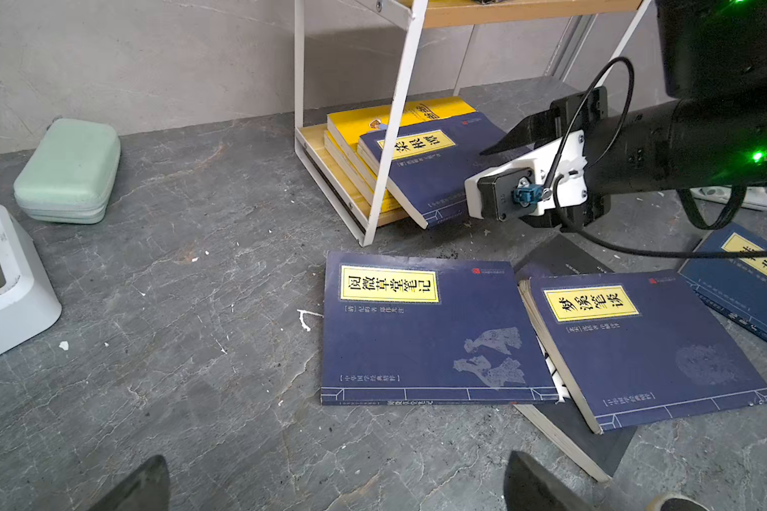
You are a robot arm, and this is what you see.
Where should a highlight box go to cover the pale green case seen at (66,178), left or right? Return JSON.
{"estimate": "left"}
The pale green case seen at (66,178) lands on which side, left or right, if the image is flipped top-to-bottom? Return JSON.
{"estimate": "left"}
